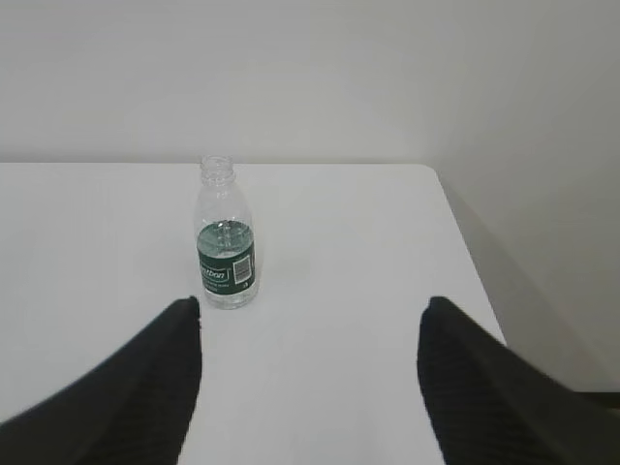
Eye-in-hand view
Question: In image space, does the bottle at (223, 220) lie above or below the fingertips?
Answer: In the shot, the bottle at (223, 220) is above the fingertips.

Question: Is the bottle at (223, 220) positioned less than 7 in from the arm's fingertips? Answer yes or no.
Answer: No

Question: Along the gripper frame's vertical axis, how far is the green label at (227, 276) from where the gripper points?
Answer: Shift 7.3 in down.

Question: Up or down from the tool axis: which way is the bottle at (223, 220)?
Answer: Move the gripper down.

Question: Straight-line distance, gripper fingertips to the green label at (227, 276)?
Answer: 14.8 in away.

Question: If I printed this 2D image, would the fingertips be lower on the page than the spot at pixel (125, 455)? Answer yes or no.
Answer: No.

